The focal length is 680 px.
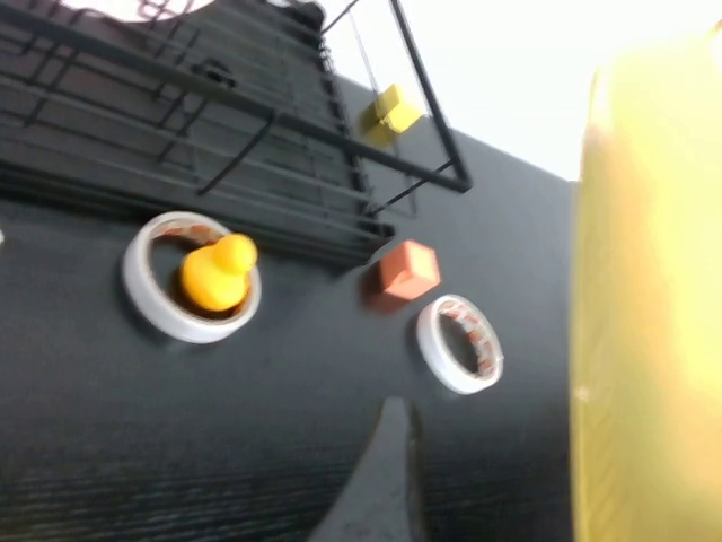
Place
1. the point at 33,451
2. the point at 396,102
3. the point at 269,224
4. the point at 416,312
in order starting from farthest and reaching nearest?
1. the point at 396,102
2. the point at 416,312
3. the point at 269,224
4. the point at 33,451

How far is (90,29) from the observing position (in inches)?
21.01

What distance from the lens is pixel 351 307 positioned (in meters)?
0.588

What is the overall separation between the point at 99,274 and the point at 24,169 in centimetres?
7.8

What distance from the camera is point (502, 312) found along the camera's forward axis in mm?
756

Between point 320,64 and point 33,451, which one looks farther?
point 320,64

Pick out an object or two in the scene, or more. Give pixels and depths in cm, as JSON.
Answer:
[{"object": "yellow toy duck", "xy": [219, 271], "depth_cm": 47.0}]

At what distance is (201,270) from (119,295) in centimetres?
5.6

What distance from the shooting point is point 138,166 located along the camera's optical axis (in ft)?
1.611

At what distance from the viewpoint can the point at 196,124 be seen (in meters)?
0.562

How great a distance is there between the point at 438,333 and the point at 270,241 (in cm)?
18.2

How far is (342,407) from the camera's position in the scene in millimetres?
520

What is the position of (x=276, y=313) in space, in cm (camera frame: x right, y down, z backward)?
(-6.2, 2.5, -52.5)

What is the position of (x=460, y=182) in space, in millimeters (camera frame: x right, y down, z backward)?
(85, -80, -557)

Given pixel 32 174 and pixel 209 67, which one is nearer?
pixel 32 174

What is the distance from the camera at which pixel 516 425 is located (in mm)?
662

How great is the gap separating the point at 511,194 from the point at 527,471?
0.426m

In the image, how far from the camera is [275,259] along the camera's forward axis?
0.556 m
